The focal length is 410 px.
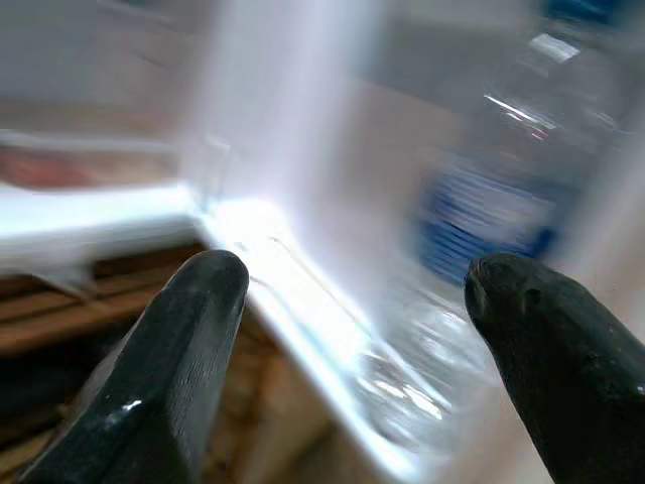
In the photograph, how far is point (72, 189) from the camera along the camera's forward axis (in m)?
0.42

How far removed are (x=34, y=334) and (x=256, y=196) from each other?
224mm

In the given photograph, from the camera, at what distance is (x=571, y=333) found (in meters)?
0.07

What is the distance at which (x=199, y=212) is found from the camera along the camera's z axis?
44.8cm

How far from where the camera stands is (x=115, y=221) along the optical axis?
0.40m

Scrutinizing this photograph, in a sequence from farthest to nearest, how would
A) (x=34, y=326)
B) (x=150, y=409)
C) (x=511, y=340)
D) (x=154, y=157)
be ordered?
(x=154, y=157) → (x=34, y=326) → (x=511, y=340) → (x=150, y=409)

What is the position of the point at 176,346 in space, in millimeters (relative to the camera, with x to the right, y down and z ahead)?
(-22, 16, 60)

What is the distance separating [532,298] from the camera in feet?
0.25

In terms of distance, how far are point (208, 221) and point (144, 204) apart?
70 millimetres

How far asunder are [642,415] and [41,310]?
409 mm

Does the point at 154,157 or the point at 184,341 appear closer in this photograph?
the point at 184,341

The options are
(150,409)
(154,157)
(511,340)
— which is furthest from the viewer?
(154,157)

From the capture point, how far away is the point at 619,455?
0.196 ft

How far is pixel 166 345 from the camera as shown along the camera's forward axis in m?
0.06

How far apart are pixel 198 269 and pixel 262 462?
0.98 meters

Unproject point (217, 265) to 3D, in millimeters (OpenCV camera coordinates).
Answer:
(-22, 6, 86)

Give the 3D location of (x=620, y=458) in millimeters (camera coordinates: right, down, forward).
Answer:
(44, 32, 60)

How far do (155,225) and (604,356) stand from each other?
43.1cm

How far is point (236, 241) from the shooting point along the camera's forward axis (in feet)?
1.29

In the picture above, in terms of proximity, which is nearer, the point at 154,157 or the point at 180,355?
the point at 180,355

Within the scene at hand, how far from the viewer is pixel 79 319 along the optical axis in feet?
1.18

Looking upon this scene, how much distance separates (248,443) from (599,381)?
0.95m

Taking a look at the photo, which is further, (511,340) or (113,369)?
(511,340)
